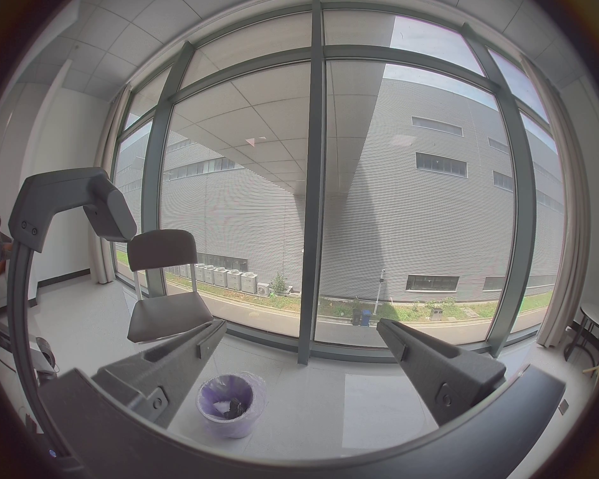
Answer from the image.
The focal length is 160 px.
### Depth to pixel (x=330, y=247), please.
83.7 cm

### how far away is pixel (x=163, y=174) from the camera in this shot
113.3 cm

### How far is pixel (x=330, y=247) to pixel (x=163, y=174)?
151.7 cm

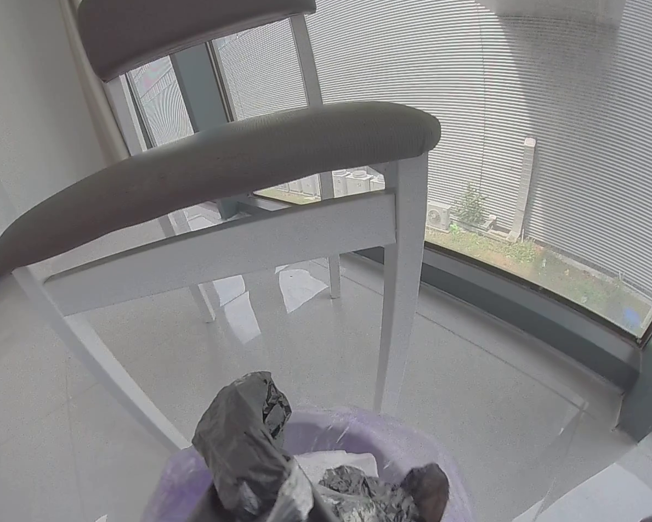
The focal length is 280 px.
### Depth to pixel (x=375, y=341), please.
54.5 cm

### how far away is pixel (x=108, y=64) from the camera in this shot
33.5 cm

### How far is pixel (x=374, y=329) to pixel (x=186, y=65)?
106.2 cm

